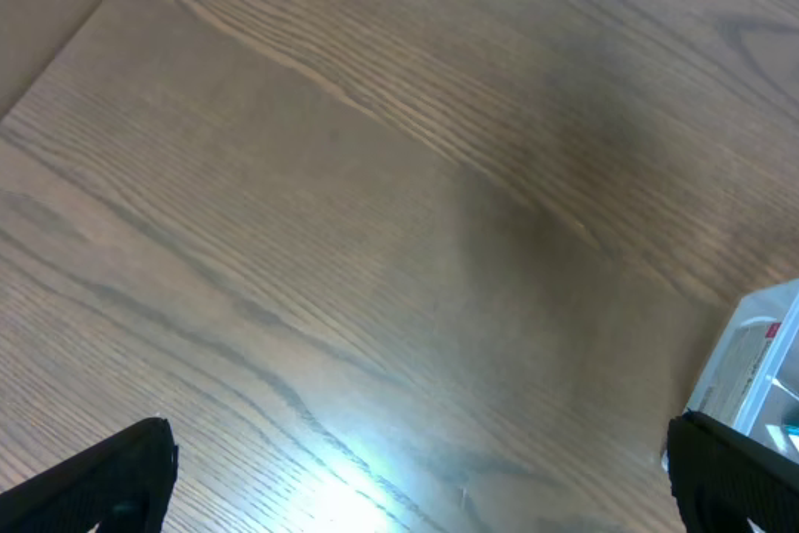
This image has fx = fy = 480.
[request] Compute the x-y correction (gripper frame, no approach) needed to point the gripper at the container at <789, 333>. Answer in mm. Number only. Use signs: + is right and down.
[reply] [222, 97]
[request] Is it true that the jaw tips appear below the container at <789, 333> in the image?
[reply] yes
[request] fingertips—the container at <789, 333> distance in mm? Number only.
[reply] 302
